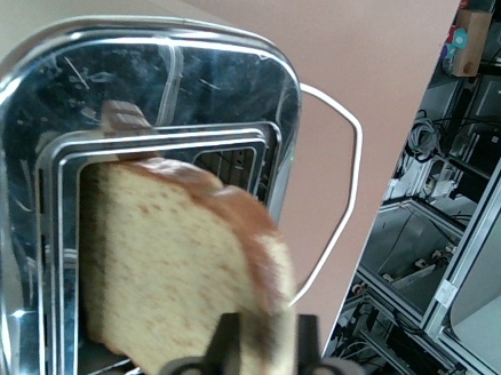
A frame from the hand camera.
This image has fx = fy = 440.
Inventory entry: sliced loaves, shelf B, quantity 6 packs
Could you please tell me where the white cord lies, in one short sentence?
The white cord lies on the table, next to the shiny metal appliance.
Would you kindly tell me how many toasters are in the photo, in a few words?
One toaster.
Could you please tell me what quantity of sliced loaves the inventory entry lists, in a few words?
6 packs
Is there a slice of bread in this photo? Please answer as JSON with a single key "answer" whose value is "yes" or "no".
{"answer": "yes"}
How far apart sideways are the gripper tips and the toaster near (1, 133), and in what direction (mm)? Format: JSON Positive means right.
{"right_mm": -95}
